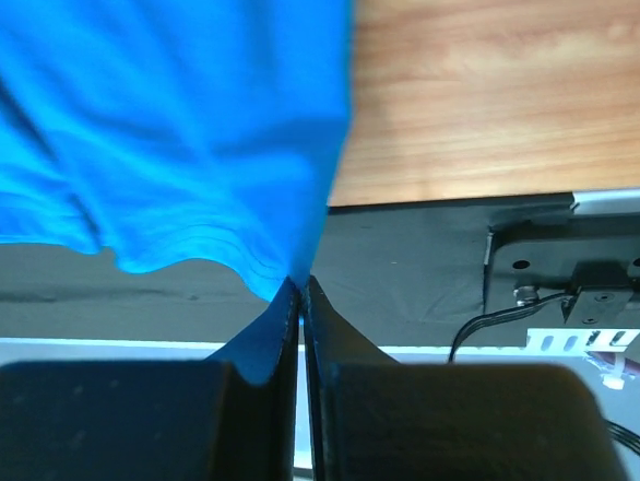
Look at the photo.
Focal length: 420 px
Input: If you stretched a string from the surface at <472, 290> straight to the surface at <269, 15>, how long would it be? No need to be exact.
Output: Roughly 145 mm.
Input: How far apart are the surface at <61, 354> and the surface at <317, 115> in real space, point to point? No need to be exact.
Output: Roughly 322 mm.
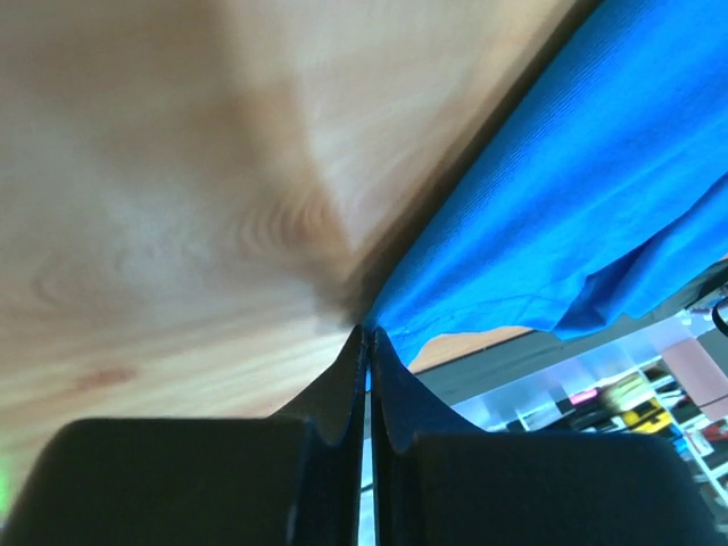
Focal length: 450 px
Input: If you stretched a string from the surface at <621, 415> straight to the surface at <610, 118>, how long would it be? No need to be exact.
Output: Roughly 4457 mm.
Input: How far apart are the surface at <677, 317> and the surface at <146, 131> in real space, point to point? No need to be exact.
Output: Roughly 538 mm.
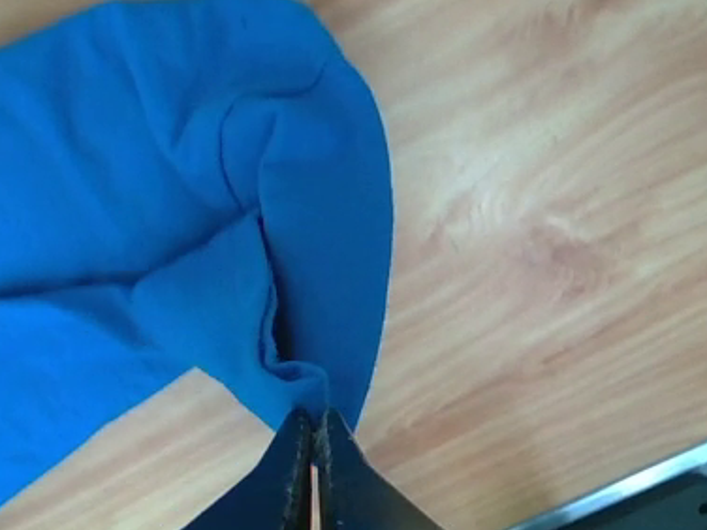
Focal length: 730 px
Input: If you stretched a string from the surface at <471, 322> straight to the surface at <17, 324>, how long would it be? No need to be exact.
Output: Roughly 199 mm.
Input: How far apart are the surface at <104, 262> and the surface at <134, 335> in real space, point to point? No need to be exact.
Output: Roughly 34 mm.
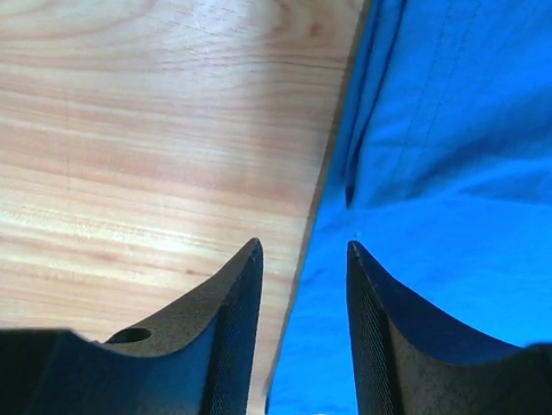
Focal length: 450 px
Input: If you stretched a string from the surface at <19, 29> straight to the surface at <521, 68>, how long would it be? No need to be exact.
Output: Roughly 144 mm.
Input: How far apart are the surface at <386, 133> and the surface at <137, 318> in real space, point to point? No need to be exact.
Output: Roughly 174 mm.
